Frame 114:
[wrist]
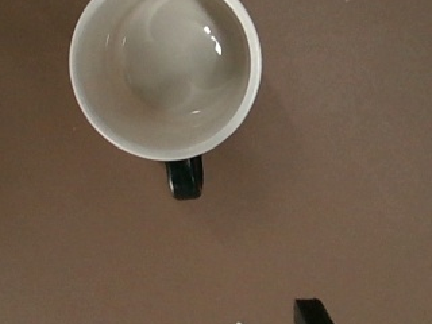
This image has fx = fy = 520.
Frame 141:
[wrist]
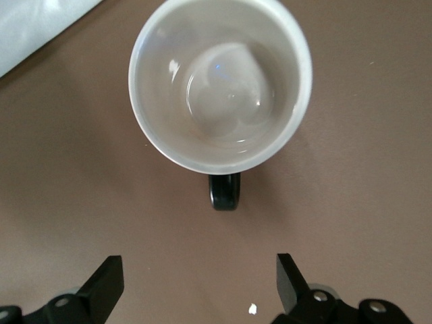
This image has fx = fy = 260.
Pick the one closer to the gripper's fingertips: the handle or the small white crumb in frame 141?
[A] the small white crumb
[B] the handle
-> B
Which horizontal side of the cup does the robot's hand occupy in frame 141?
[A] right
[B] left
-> B
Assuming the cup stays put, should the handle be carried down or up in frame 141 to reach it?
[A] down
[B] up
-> B
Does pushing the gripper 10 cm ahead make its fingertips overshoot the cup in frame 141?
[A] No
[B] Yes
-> B
